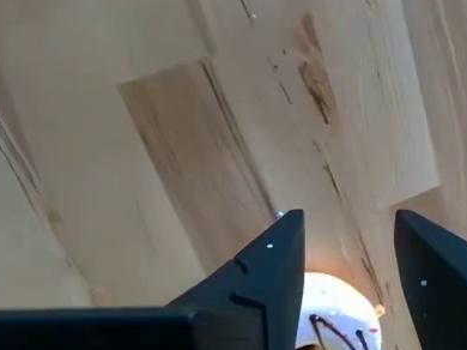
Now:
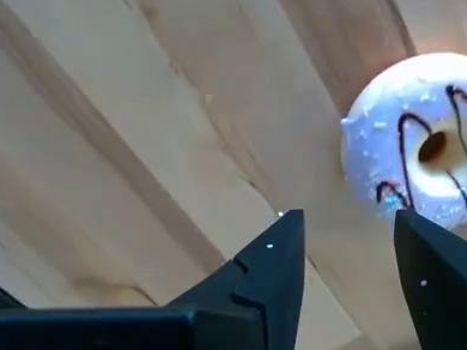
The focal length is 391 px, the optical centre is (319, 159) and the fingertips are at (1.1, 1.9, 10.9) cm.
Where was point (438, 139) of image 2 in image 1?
out of view
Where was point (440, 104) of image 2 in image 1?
[306, 325]
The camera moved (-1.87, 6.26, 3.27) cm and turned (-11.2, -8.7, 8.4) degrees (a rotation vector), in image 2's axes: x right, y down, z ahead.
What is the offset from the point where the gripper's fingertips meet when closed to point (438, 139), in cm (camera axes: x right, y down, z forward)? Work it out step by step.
Match in image 1: out of view, so can't triangulate
Depth by eye ≈ 17.2 cm
Right of the camera = (x - centre x) · depth / focal length = (438 - 319) · 17.2 / 391 = 5.2 cm
Down from the camera = (y - centre y) · depth / focal length = (139 - 159) · 17.2 / 391 = -0.9 cm
Offset = (right, down, depth) - fingertips = (5.2, -0.9, 17.2) - (1.1, 1.9, 10.9) = (4.1, -2.8, 6.3) cm
Would closing now pinch that exact spot? no
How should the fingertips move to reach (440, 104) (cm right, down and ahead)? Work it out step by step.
Match in image 1: (306, 325)
Lens distortion: small
Corrected for the turn = (306, 325) rotated by (11.2, 8.7, -8.4) degrees = (382, 238)
Disparity in y = 238 - 104 = 134 px
Pixels from centre = 238 - 159 = 79 px
Depth = (focal length · move down - pixels from centre · move ahead) / disparity = (391 · 6.26 - 79 · 3.27) / 134 = (2447.66 - 258.33) / 134 = 2189.33 / 134 = 16.3 cm
Right of the camera = (x - centre x) · depth / focal length = (440 - 319) · 16.3 / 391 = 5.0 cm
Down from the camera = (y - centre y) · depth / focal length = (104 - 159) · 16.3 / 391 = -2.3 cm
Offset = (right, down, depth) - fingertips = (5.0, -2.3, 16.3) - (1.1, 1.9, 10.9) = (3.9, -4.2, 5.4) cm
Would closing now pinch that exact spot? no
